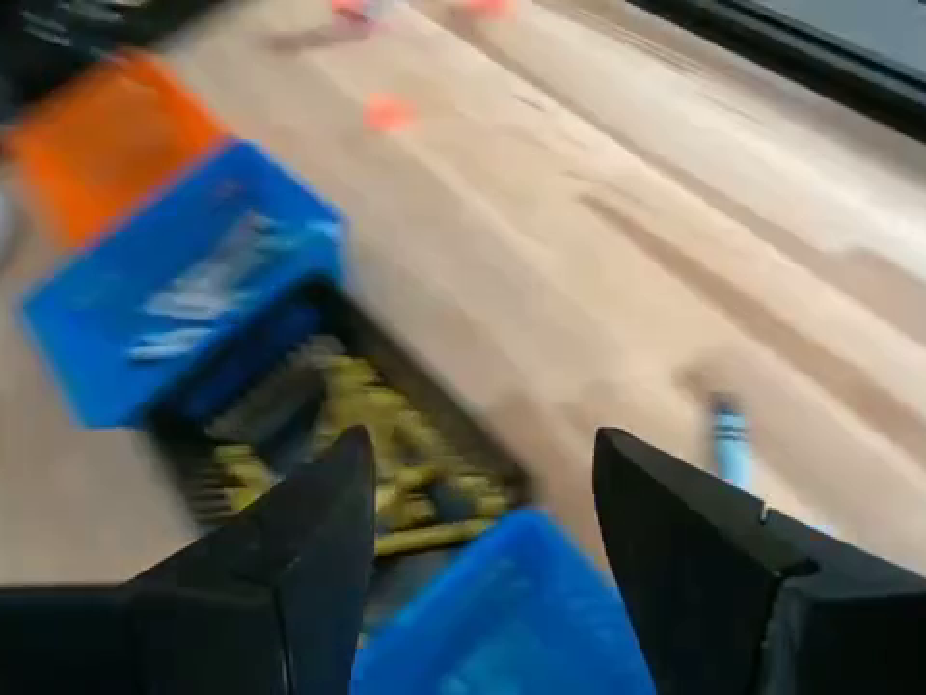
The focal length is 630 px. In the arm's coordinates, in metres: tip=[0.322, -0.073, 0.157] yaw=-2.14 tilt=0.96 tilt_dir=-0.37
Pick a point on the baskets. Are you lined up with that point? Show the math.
Baskets: pixel (531, 614)
Spot straight below the gripper: (569, 600)
Offset right in the image ~ -0.017 m
Offset up in the image ~ 0.001 m
Image right, in the arm's axes = (cos(yaw), sin(yaw)) = (cos(-2.14), sin(-2.14)) = (-0.539, -0.842)
Image up, in the arm's axes = (-sin(yaw), cos(yaw)) = (0.842, -0.539)
Move = offset right * image right + offset up * image up = -0.017 * (-0.539, -0.842) + 0.001 * (0.842, -0.539) = (0.010, 0.014) m
New position = tip + move = (0.322, -0.073) + (0.010, 0.014) = (0.332, -0.059) m
Length of the move = sqrt(0.010**2 + 0.014**2) = 0.017 m
Lined up (within 0.02 m)? 0.017 < 0.02, so yes
